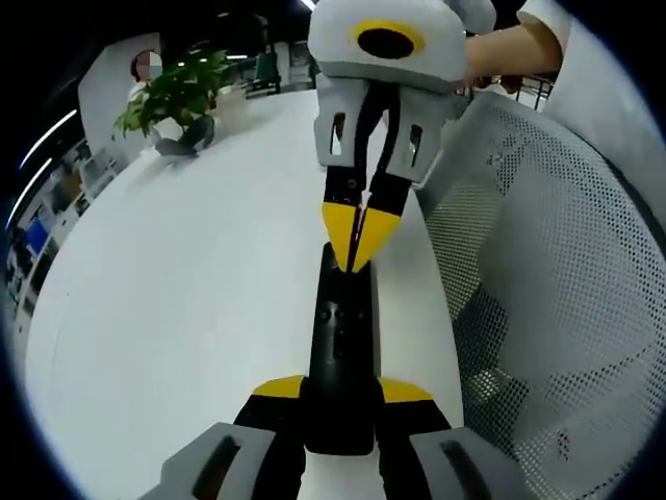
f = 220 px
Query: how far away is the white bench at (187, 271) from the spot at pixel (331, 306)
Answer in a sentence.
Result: Going straight from the spot at pixel (331, 306) to the white bench at (187, 271) covers 155 millimeters.
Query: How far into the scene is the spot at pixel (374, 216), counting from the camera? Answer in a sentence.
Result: The spot at pixel (374, 216) sits 135 millimeters from the camera.
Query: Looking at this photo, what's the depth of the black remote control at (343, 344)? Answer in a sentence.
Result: The black remote control at (343, 344) lies at roughly 124 millimeters from the camera.
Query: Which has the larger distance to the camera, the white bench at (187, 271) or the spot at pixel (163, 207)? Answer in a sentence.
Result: Of the white bench at (187, 271) and the spot at pixel (163, 207), the more distant from the viewpoint is the spot at pixel (163, 207).
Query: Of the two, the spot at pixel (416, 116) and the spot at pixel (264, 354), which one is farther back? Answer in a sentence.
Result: Between the spot at pixel (416, 116) and the spot at pixel (264, 354), the greater distance from the camera belongs to the spot at pixel (264, 354).
